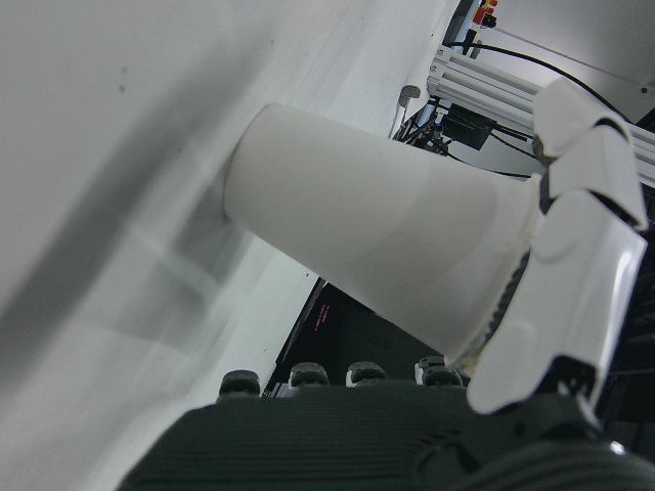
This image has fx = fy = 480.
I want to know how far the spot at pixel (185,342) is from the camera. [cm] around 21.6 centimetres
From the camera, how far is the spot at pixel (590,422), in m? around 0.070 metres
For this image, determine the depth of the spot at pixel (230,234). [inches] around 8.2 inches
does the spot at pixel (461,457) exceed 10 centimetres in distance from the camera no
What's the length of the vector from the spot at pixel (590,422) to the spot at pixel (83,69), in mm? around 105 millimetres
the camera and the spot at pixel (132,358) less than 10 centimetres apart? no
